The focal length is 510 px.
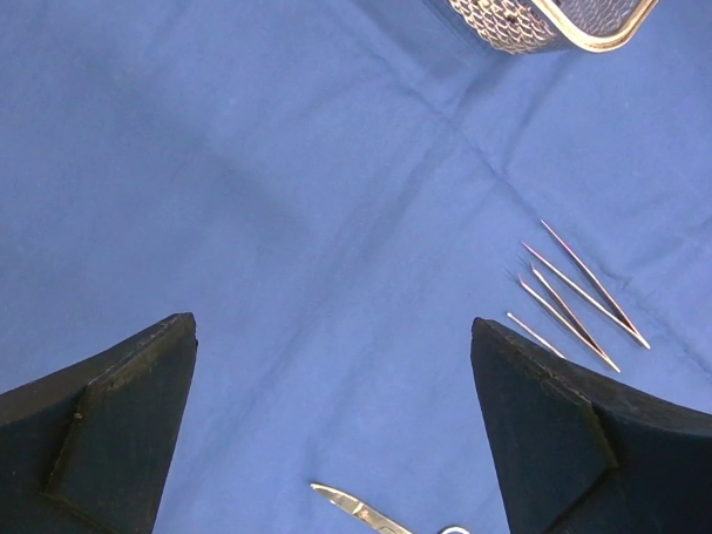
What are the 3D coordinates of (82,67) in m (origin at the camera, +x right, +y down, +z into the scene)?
(-0.123, -0.090, 0.222)

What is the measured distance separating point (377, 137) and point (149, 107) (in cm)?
11.4

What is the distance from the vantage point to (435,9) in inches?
10.39

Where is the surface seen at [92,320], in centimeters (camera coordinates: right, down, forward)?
(-13.2, 2.7, 24.8)

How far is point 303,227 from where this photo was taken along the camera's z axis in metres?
0.269

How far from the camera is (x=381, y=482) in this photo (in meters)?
0.324

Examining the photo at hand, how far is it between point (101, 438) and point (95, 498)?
0.033 ft

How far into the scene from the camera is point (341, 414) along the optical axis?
11.94 inches

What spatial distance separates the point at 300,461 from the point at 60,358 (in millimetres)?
146

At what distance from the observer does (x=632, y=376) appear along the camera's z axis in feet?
1.201

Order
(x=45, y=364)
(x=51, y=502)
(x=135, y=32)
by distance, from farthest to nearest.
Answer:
1. (x=45, y=364)
2. (x=135, y=32)
3. (x=51, y=502)

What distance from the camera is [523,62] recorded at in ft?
0.936

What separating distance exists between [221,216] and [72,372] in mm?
166

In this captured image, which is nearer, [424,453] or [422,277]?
[422,277]

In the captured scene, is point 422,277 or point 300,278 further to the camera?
point 422,277

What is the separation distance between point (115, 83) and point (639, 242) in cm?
32.6

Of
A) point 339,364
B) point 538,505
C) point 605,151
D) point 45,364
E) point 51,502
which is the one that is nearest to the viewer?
point 51,502

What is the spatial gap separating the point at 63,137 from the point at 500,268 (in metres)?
0.245

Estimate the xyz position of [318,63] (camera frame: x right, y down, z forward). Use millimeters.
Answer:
(-19, -102, 252)

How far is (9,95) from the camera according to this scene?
0.708 feet

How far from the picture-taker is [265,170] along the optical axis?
25.7 centimetres

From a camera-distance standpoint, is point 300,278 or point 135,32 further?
point 300,278

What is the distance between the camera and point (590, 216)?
0.324m
